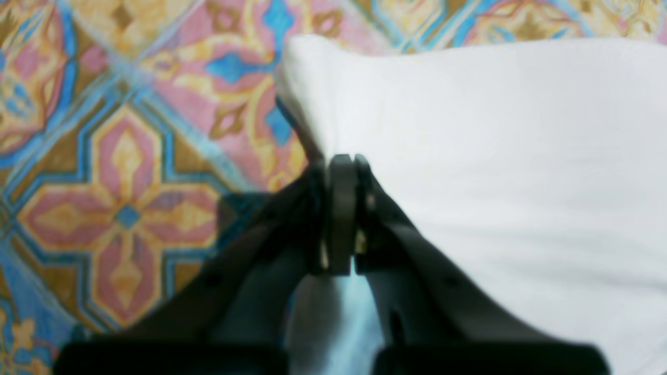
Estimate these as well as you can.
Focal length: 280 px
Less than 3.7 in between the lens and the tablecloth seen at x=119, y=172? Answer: No
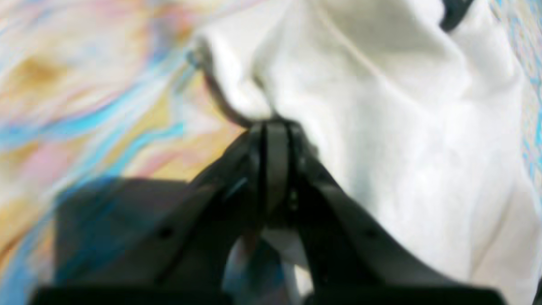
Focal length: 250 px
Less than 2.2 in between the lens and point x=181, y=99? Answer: No
